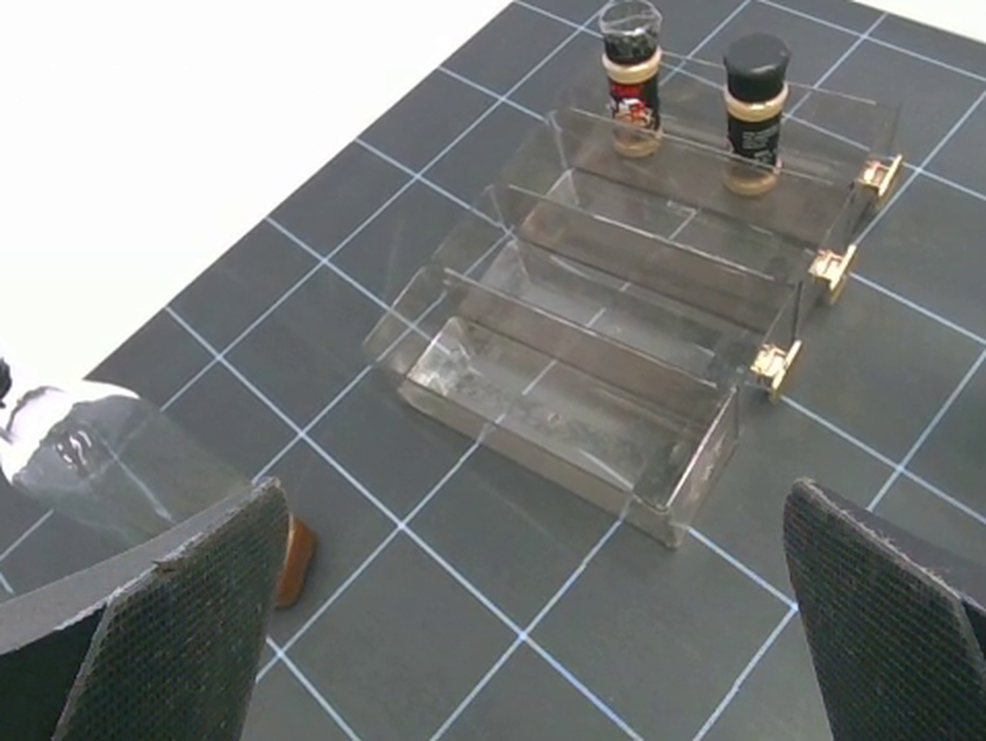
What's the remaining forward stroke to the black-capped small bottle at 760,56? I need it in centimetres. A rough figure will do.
approximately 40 cm
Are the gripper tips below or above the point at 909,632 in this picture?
above
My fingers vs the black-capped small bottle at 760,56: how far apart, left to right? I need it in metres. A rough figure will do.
0.14 m to the right
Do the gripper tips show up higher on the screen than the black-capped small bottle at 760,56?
no
